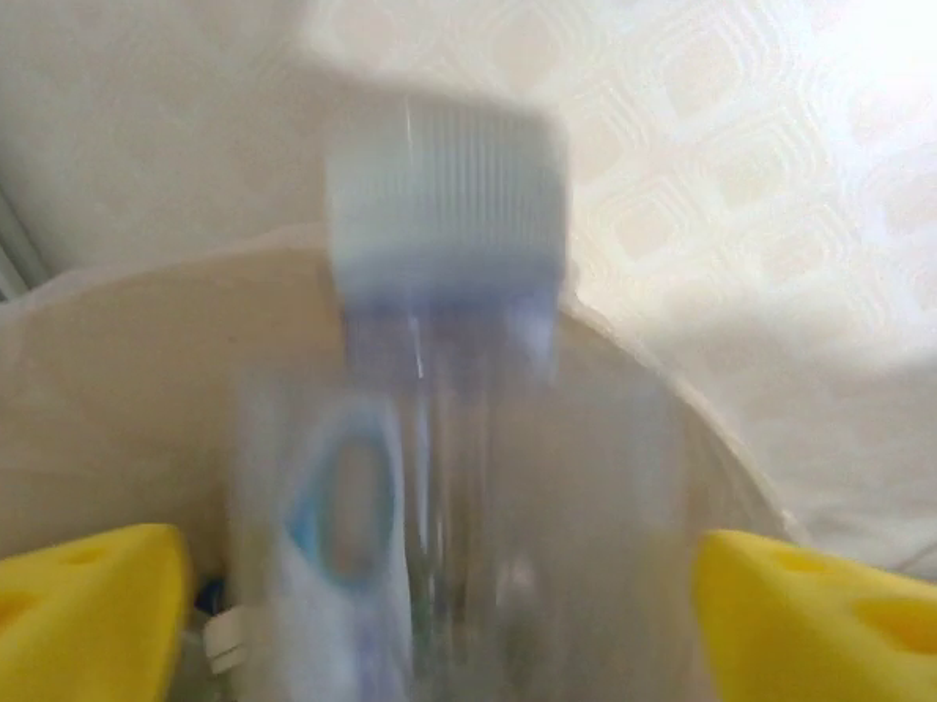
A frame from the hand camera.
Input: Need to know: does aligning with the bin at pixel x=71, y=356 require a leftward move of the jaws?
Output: Yes
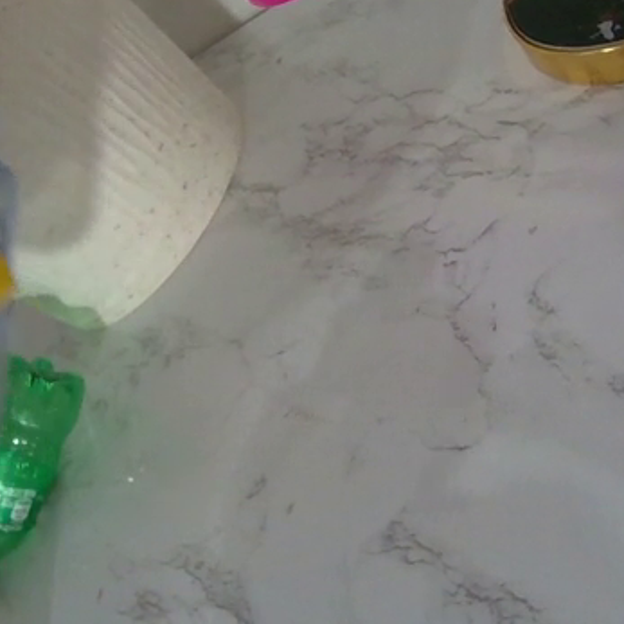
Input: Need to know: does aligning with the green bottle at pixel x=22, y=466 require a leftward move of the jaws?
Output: Yes
